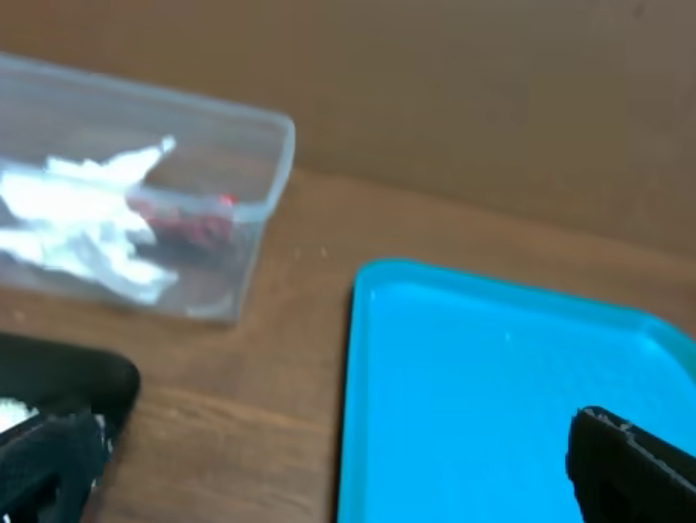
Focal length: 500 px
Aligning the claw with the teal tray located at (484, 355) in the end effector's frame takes 11 centimetres to the right and 16 centimetres down.
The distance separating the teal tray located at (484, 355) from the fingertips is 30 centimetres.
